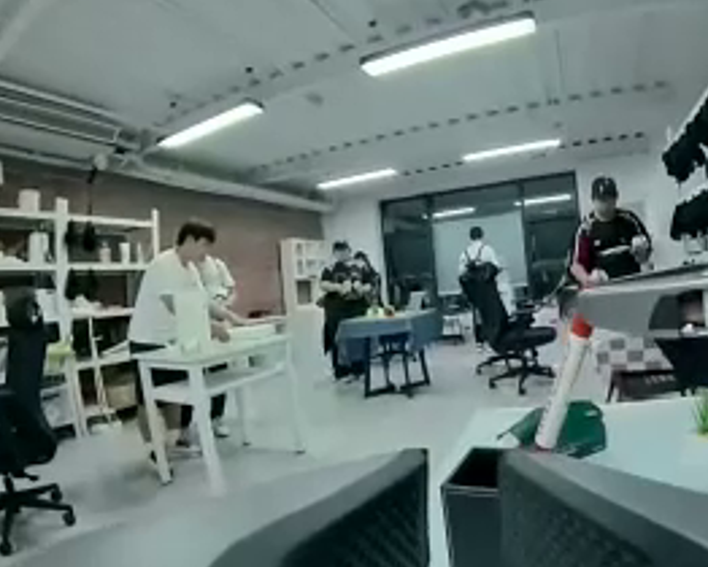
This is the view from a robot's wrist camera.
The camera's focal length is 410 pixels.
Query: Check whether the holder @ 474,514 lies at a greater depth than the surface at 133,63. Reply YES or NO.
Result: NO
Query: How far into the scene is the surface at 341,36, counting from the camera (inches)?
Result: 104.7 in
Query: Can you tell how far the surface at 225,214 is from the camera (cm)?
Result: 499.5 cm
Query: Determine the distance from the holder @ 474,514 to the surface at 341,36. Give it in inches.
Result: 120.2 in
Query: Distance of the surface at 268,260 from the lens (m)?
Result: 5.437 m
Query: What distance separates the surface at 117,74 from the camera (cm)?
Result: 289.0 cm
